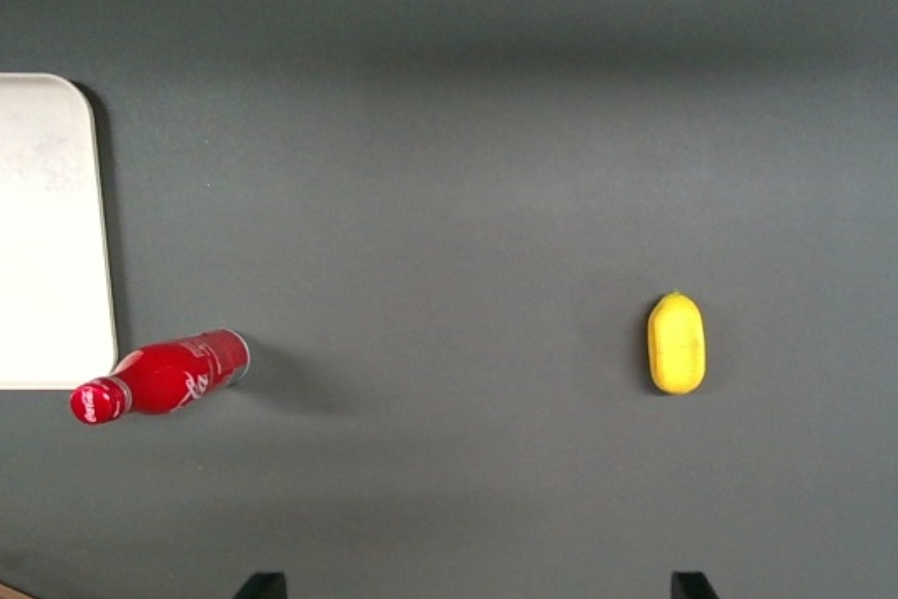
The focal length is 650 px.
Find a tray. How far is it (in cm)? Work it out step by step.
Position in the image: (31, 226)
Endpoints: (41, 75), (41, 388)
Apparent size = 388 − 75 = 313 px
True size ≈ 27.1 cm
Distance = focal length × true size / apparent size = 650 × 27.1 / 313 = 56.3 cm
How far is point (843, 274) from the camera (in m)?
0.582
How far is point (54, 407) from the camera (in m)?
0.589
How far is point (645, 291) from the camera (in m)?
0.581
